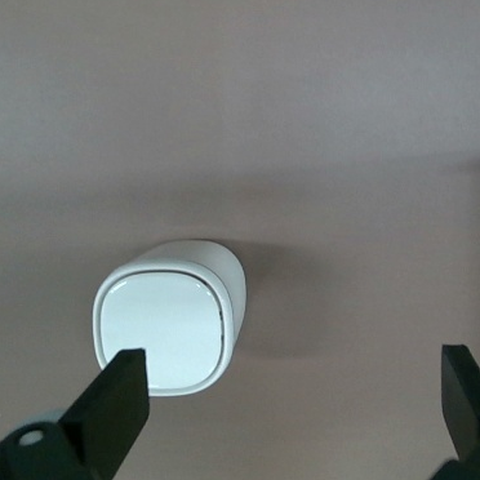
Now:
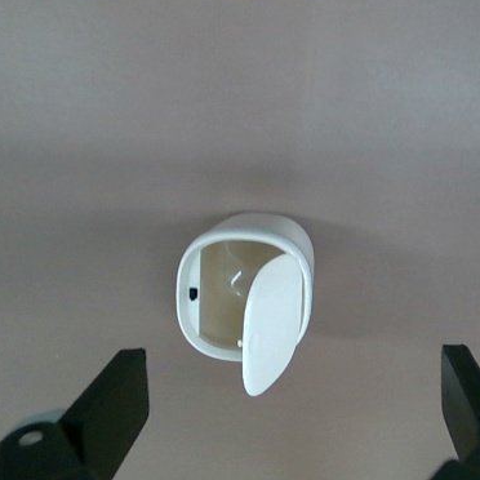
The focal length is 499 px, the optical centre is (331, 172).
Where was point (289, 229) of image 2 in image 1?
[212, 254]
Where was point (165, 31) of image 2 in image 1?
[76, 70]
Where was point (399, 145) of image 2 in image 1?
[325, 160]
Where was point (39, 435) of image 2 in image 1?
on the gripper
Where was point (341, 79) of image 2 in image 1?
[259, 100]
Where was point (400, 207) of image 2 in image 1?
[333, 222]
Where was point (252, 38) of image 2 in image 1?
[165, 68]
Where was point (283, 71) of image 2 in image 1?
[200, 99]
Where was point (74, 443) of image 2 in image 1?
on the gripper
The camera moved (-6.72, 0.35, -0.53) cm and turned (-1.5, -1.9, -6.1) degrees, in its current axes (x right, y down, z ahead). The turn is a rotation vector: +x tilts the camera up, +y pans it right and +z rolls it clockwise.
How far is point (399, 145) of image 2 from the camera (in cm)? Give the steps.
In image 1: (325, 160)
Lens distortion: small
With the camera's turn undone = (325, 160) rotated by (1.5, 1.9, 6.1) degrees = (344, 147)
Disparity in x = 344 - 399 = -55 px
Pixels from centre = 344 - 331 = 13 px
Depth = (focal length * move right - pixels from centre * move ahead) / disparity = (499 * (-6.72) - 13 * (-0.53)) / (-55) = (-3353.28 - (-6.89)) / (-55) = -3346.39 / (-55) = 60.8 cm
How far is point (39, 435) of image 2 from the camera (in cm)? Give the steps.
In image 1: it moves with the camera, so can't triangulate
Depth ≈ 9.5 cm
